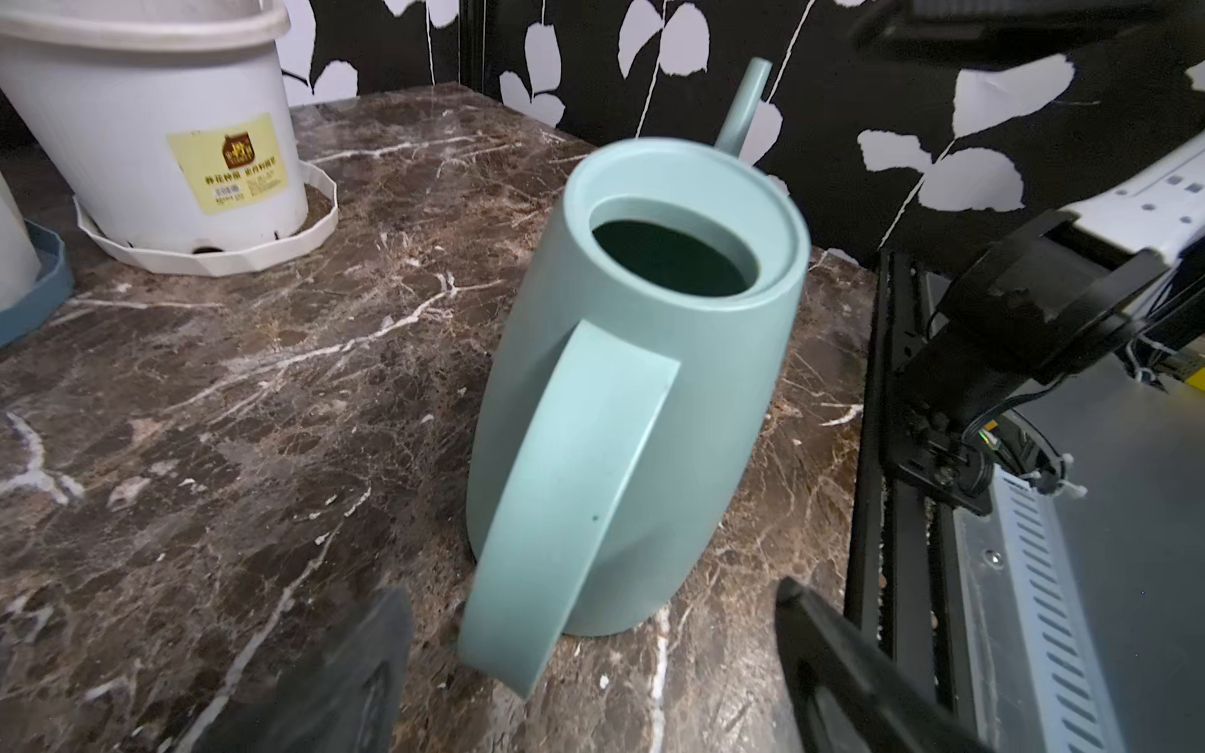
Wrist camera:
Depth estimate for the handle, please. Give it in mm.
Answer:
94
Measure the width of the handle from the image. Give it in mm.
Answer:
24
